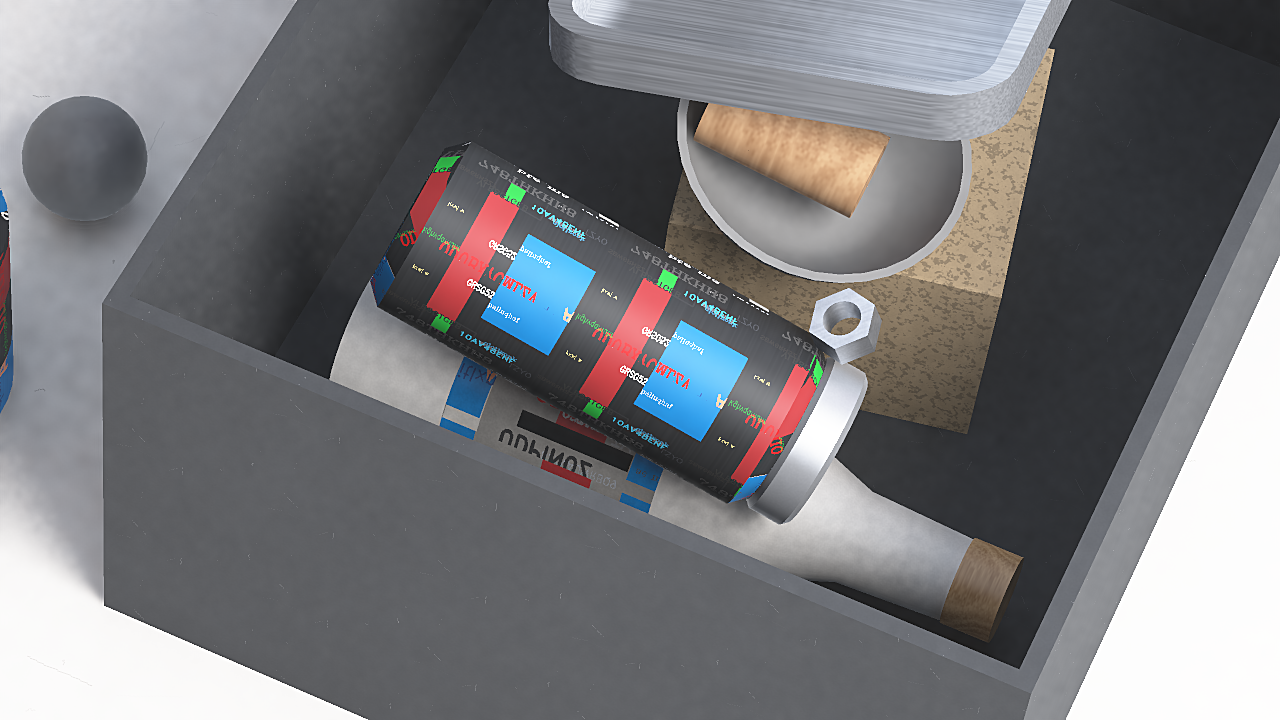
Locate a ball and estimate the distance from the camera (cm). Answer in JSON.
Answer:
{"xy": [84, 158], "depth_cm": 164.8}

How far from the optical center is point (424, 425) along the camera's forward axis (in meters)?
1.439

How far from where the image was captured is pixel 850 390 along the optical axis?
1.529m

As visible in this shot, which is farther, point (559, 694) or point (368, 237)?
point (368, 237)

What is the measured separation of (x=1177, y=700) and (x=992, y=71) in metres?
0.228

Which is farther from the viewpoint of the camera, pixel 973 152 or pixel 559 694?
pixel 973 152

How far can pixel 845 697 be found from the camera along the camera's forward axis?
4.747 ft

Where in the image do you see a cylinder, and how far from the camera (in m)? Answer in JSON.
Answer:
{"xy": [797, 152], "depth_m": 1.560}

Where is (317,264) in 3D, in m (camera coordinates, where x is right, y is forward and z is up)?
(-0.110, 1.658, 0.032)

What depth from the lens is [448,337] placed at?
1527mm

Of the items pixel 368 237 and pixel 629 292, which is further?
pixel 368 237

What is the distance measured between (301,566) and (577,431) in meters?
0.112

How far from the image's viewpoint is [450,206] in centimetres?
151.0

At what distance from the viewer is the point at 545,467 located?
1587 mm

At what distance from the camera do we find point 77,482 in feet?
5.313

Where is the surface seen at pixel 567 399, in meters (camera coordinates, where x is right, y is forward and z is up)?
(-0.023, 1.527, -0.012)

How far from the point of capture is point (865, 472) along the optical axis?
164.5 cm

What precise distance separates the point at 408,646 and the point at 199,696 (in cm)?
8.5

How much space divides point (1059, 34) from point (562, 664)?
0.380 meters
